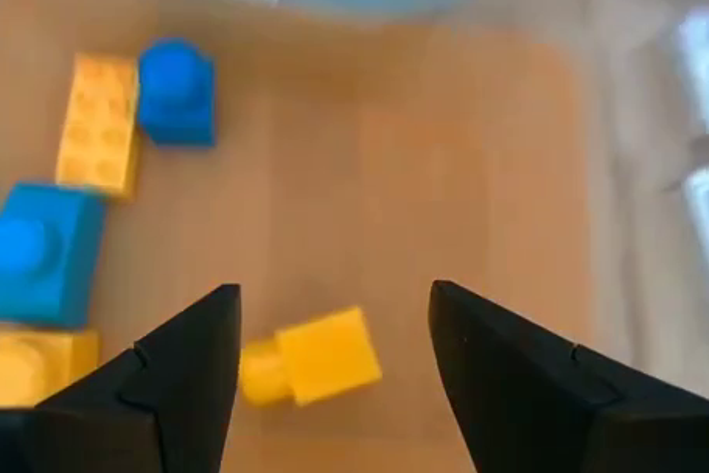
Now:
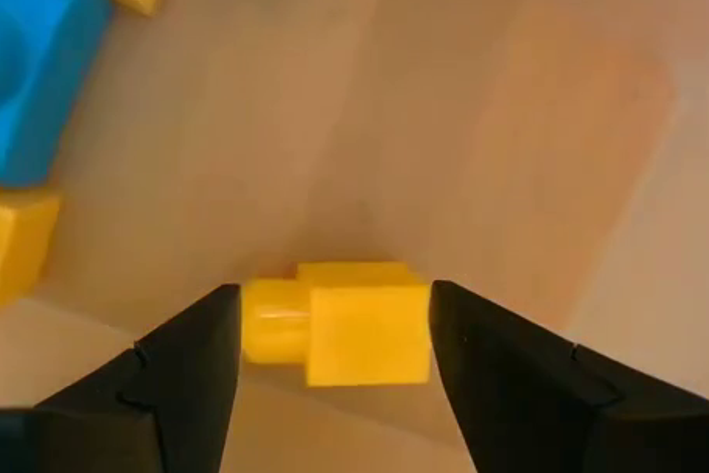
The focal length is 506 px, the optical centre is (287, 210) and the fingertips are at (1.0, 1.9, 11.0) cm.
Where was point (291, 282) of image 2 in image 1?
[269, 341]
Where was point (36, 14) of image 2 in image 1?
[63, 217]
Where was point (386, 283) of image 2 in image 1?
[330, 316]
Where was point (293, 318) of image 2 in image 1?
[275, 363]
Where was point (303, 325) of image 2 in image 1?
[281, 362]
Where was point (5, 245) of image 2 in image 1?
[69, 359]
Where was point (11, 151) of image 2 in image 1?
[62, 300]
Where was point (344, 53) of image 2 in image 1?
[260, 183]
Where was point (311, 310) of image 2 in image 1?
[283, 347]
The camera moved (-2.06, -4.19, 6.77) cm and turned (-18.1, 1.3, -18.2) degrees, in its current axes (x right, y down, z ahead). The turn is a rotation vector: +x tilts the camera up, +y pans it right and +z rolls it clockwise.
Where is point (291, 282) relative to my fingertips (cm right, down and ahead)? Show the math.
Same point in image 1: (269, 341)
Lens distortion: small
Corrected for the turn = (269, 341) rotated by (18.1, -1.3, 18.2) degrees = (244, 167)
Parallax in y = 167 - 282 = -115 px
Pixels from centre = 167 - 210 = -43 px
Depth = (focal length × move down - pixels from centre × move ahead) / parallax = (506 × (-4.19) - (-43) × 6.77) / (-115) = (-2120.14 - (-291.11)) / (-115) = -1829.03 / (-115) = 15.9 cm
Right of the camera = (x - centre x) × depth / focal length = (291 - 287) × 15.9 / 506 = 0.1 cm
Down from the camera = (y - centre y) × depth / focal length = (282 - 210) × 15.9 / 506 = 2.3 cm
From the fingertips = (right, down, depth) - fingertips = (0.1, 2.3, 15.9) - (1.0, 1.9, 11.0) = (-0.9, 0.4, 4.9) cm
Between the fingers? no
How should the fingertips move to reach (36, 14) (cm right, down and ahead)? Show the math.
Same point in image 1: (63, 217)
Lens distortion: small
Corrected for the turn = (63, 217) rotated by (18.1, -1.3, 18.2) degrees = (69, -26)
Parallax in y = -26 - 14 = -40 px
Pixels from centre = -26 - 210 = -236 px
Depth = (focal length × move down - pixels from centre × move ahead) / parallax = (506 × (-4.19) - (-236) × 6.77) / (-40) = (-2120.14 - (-1597.72)) / (-40) = -522.42 / (-40) = 13.1 cm
Right of the camera = (x - centre x) × depth / focal length = (36 - 287) × 13.1 / 506 = -6.5 cm
Down from the camera = (y - centre y) × depth / focal length = (14 - 210) × 13.1 / 506 = -5.1 cm
From the fingertips = (right, down, depth) - fingertips = (-6.5, -5.1, 13.1) - (1.0, 1.9, 11.0) = (-7.5, -7.0, 2.1) cm
Between the fingers? no
